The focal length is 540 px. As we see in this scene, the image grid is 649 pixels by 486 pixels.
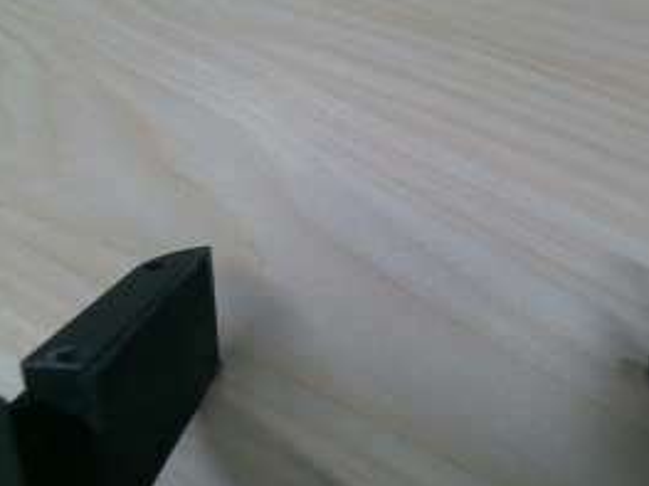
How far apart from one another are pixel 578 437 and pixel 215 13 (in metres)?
0.136

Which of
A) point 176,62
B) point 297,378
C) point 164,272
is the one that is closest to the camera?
point 164,272

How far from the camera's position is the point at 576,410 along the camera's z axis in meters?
0.092

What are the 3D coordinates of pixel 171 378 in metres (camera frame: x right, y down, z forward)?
(-0.020, 0.018, 0.074)

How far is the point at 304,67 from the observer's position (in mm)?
137

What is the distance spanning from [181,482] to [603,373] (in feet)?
0.252

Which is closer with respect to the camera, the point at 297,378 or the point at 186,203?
the point at 297,378

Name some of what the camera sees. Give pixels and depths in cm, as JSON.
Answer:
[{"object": "bare wooden table", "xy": [415, 99], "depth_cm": 12.9}]

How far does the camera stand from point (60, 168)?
128mm

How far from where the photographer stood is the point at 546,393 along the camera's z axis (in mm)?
94

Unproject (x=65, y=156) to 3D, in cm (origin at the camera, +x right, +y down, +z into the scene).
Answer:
(-5.9, -2.0, 13.0)

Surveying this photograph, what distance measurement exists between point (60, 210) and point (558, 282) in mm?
107

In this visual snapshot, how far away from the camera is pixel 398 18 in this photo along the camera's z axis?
0.144 metres

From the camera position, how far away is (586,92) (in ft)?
0.413

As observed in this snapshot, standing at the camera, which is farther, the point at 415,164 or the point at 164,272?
the point at 415,164

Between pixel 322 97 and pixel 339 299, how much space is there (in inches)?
2.12

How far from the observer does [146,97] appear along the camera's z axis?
13.7cm

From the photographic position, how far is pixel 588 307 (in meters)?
0.100
